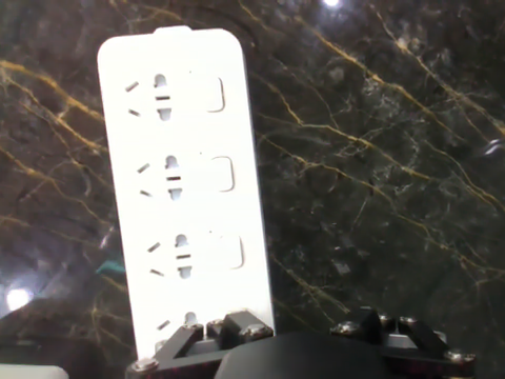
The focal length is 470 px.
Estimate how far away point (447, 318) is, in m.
0.297
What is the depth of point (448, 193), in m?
0.292
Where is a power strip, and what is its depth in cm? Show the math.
Position in the image: (173, 72)
Opposite edges: (116, 197), (257, 179)
Apparent span = √((257 − 116)² + (197 − 179)²) = 142 px
Physical span ≈ 7.3 cm
Distance from the camera = focal length × physical span / apparent span = 470 × 7.3 / 142 = 24.2 cm
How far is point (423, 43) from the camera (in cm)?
28.5
